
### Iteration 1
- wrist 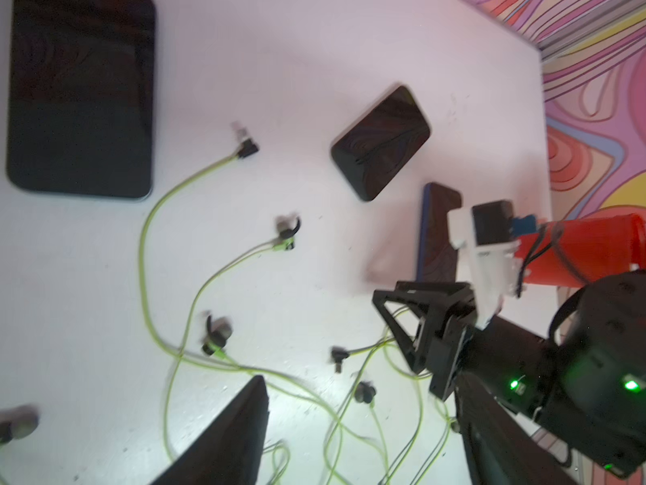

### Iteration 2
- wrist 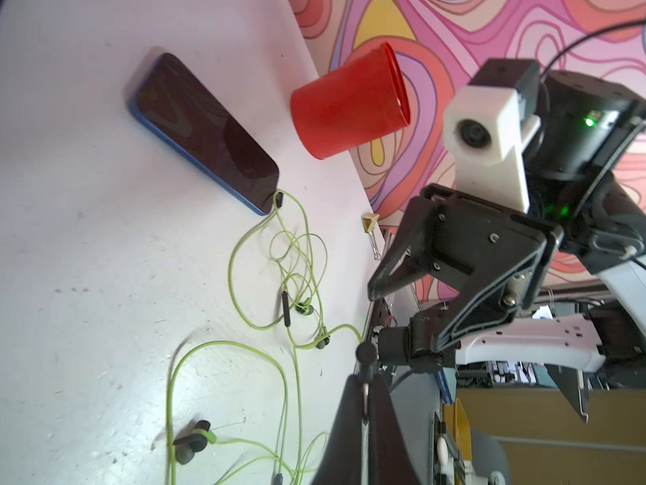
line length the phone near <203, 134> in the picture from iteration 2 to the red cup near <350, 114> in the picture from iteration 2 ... 19 cm
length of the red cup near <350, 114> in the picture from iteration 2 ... 18 cm
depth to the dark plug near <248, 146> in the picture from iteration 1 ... 24 cm
